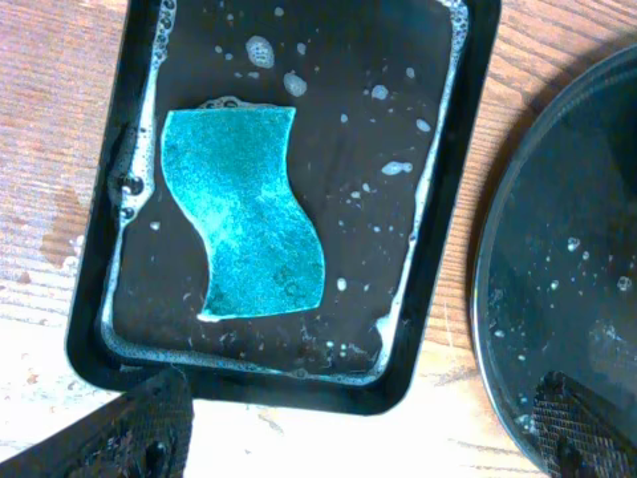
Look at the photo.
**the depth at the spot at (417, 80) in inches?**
10.5 inches

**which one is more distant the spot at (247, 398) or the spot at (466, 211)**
the spot at (466, 211)

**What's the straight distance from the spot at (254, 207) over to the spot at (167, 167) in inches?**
2.0 inches

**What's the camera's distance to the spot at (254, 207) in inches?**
10.2 inches

